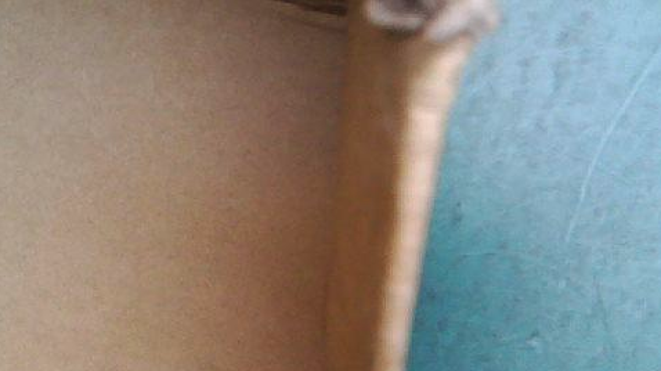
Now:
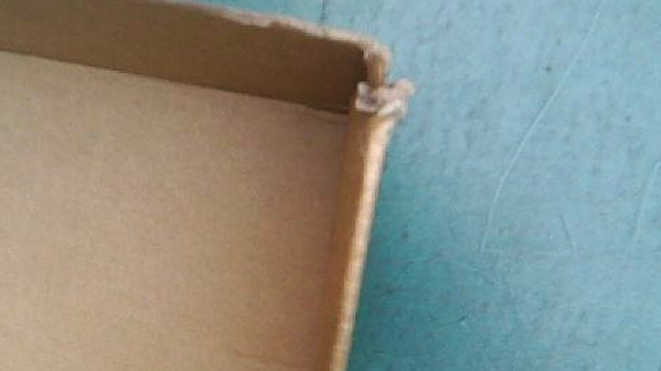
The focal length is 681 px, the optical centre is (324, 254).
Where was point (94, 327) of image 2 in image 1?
[13, 340]
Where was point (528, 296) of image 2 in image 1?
[628, 306]
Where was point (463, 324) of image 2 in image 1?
[532, 341]
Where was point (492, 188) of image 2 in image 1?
[588, 151]
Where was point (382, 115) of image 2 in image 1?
moved
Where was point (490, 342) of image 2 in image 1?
[568, 366]
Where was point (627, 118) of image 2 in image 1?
out of view
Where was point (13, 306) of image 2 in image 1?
out of view
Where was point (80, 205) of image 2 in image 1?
out of view
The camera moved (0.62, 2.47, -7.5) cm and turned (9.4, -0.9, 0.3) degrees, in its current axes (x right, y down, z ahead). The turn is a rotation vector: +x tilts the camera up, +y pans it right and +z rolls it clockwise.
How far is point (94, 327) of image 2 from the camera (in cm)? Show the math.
In image 1: (13, 340)
Lens distortion: small
Without the rotation = (13, 340) rotated by (-9.4, 0.9, -0.3) degrees = (16, 458)
Disparity in y = 458 - 327 = 131 px
Pixels from centre = 458 - 254 = 204 px
Depth = (focal length · move down - pixels from centre · move ahead) / disparity = (681 · 2.47 - 204 · (-7.5)) / 131 = (1682.07 - (-1530)) / 131 = 3212.07 / 131 = 24.5 cm
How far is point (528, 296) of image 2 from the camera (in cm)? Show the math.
In image 1: (628, 306)
Lens distortion: small
Without the rotation = (628, 306) rotated by (-9.4, 0.9, -0.3) degrees = (650, 420)
Disparity in y = 420 - 296 = 124 px
Pixels from centre = 420 - 254 = 166 px
Depth = (focal length · move down - pixels from centre · move ahead) / disparity = (681 · 2.47 - 166 · (-7.5)) / 124 = (1682.07 - (-1245)) / 124 = 2927.07 / 124 = 23.6 cm
